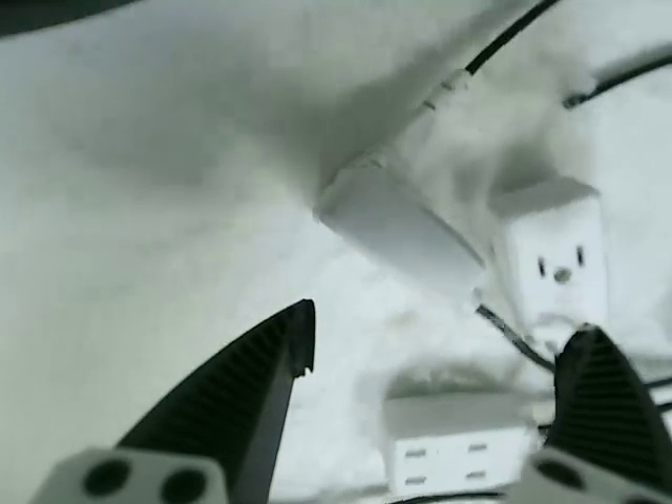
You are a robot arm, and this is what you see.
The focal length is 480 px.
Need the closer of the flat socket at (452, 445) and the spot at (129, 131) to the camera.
The spot at (129, 131).
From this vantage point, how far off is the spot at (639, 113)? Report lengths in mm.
167 mm.
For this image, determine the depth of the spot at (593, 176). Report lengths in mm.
169 mm.
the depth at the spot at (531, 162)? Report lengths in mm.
166 mm.
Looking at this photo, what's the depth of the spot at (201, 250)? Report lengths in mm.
157 mm.
